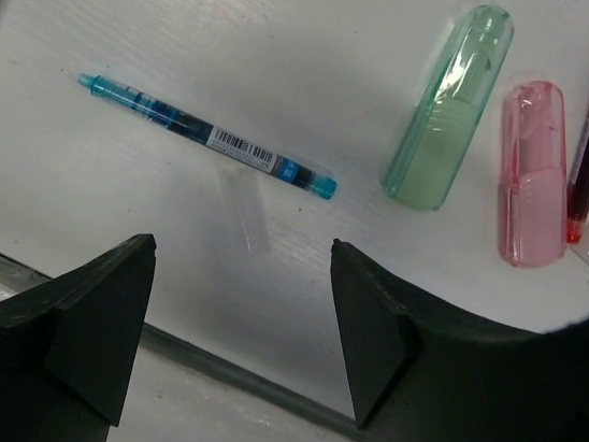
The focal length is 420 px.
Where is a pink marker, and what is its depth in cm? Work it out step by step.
Pixel: (532, 202)
Edges: (532, 82), (532, 266)
Size in the image = 266 - 82 = 184 px
True size ≈ 8.4 cm
Depth = focal length · true size / size in the image = 420 · 8.4 / 184 = 19.2 cm
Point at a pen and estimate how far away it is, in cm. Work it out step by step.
Pixel: (147, 108)
Edges: (80, 77), (333, 192)
Size in the image = √((333 - 80)² + (192 - 77)²) = 278 px
True size ≈ 11.5 cm
Depth = focal length · true size / size in the image = 420 · 11.5 / 278 = 17.4 cm
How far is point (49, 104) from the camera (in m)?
0.175
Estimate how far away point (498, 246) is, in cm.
20.2
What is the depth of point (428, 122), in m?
0.172
